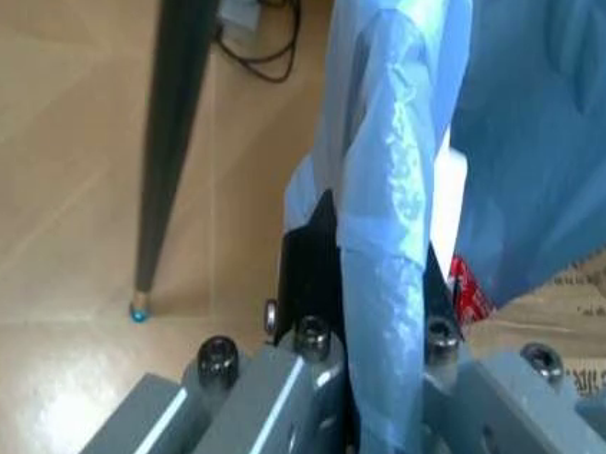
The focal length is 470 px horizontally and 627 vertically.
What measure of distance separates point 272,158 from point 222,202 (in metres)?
0.122

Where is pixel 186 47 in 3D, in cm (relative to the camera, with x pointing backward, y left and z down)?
(-35.9, 8.9, -10.4)

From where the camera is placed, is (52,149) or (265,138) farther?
(265,138)

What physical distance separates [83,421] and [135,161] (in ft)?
1.084

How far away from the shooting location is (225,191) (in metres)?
0.855

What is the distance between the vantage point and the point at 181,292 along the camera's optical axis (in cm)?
78.5

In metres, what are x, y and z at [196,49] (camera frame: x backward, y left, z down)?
(-0.365, 0.083, -0.105)

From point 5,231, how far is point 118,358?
23.5 cm

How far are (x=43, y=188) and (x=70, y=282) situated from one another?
13.2 centimetres

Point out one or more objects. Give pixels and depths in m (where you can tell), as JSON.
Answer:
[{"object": "black table leg", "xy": [182, 88], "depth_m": 0.388}, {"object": "blue bag", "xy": [543, 42]}]

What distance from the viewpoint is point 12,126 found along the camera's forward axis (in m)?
0.783

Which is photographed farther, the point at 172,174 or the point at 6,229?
the point at 6,229

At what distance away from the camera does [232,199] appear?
0.854 meters

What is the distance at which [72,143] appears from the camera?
0.801 metres

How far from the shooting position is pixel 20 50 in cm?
82.0

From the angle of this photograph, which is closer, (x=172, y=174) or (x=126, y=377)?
(x=172, y=174)

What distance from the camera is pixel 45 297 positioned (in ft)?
2.385

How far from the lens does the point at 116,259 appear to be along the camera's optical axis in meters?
0.770
